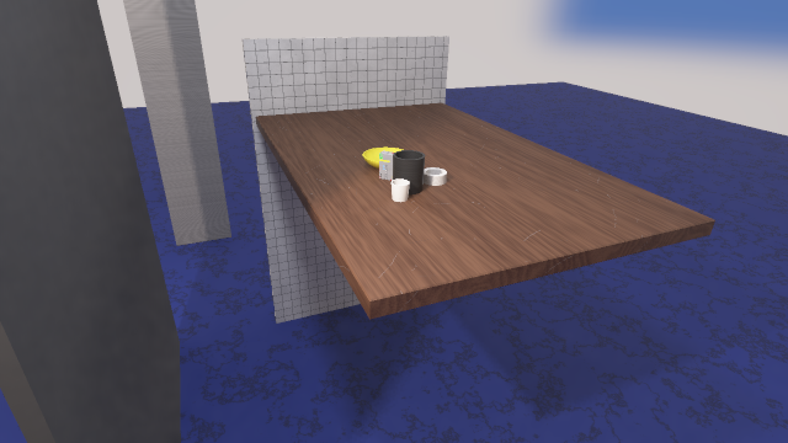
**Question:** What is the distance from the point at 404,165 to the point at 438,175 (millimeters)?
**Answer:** 91 mm

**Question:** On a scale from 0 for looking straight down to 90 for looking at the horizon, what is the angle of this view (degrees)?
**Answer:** 64°

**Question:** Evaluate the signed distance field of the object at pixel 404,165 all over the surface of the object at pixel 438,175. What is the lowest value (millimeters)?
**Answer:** 15 mm

